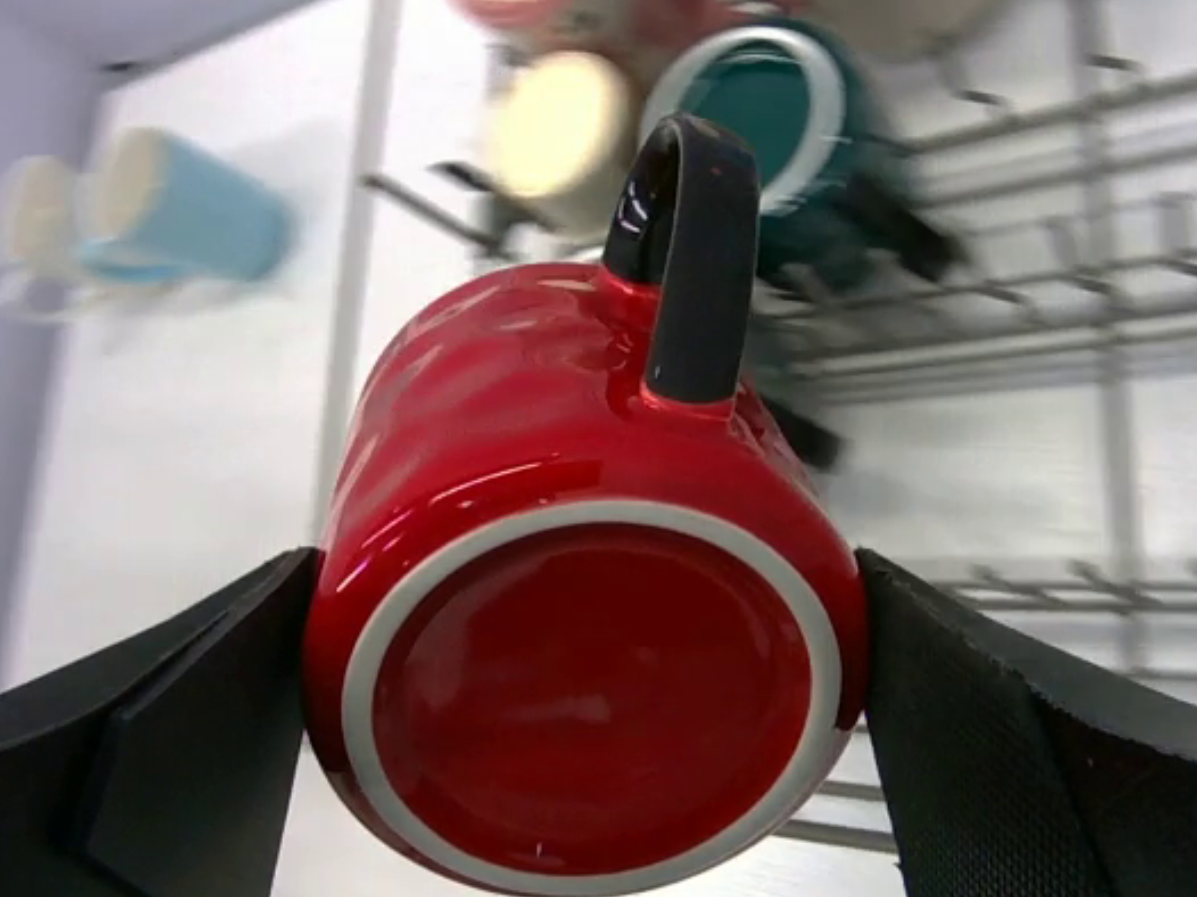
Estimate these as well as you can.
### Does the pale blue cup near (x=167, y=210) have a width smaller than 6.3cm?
no

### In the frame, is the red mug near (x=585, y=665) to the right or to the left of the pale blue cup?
right

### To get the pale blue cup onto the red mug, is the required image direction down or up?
down

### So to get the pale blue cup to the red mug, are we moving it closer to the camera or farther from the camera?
closer

